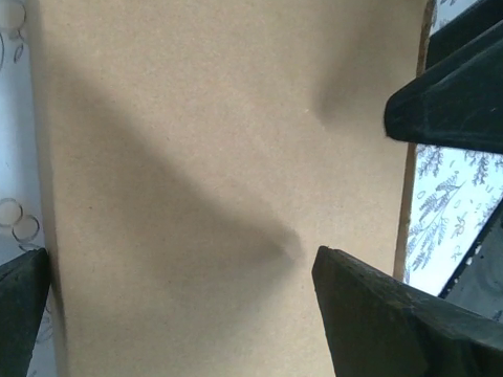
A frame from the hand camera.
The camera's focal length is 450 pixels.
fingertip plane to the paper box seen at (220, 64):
3.3 centimetres
